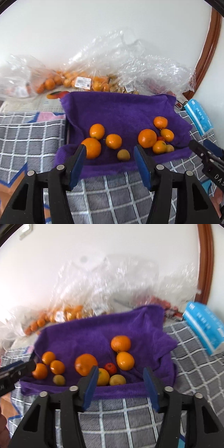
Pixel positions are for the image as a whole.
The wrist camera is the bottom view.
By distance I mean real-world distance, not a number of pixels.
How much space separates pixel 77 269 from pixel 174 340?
341 millimetres

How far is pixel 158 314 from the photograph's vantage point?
27.3cm

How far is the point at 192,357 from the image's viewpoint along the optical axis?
0.178 m

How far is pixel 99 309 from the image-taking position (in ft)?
1.073

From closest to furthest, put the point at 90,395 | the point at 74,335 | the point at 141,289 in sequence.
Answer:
1. the point at 90,395
2. the point at 141,289
3. the point at 74,335

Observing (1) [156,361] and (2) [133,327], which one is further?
(2) [133,327]

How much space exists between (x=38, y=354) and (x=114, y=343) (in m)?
0.210

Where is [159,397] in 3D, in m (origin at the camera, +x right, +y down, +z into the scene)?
(0.034, 0.045, 0.062)

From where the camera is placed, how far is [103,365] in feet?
0.684

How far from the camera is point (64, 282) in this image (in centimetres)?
31.7

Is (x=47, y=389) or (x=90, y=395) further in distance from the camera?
(x=47, y=389)

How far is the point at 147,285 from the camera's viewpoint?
243 millimetres

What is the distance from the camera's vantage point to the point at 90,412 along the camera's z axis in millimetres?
147

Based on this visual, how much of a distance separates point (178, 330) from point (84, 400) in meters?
0.272

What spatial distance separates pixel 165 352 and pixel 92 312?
249 millimetres

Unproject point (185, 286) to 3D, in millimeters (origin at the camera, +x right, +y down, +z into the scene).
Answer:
(261, -188, 287)

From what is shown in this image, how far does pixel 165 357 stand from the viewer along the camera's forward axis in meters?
0.166
